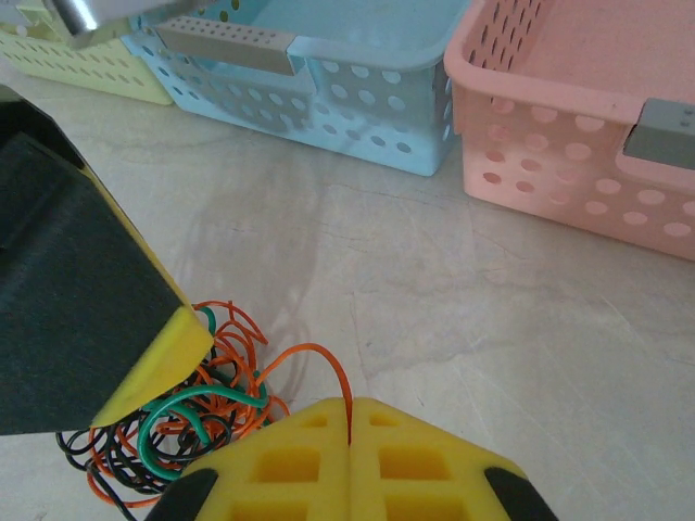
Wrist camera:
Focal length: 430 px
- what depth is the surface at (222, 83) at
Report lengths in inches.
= 9.4
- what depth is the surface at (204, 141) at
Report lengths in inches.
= 11.3
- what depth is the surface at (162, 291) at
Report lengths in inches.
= 3.8
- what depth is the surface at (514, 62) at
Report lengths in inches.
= 9.0
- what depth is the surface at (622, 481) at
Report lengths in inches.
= 6.0
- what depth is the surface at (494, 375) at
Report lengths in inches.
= 7.0
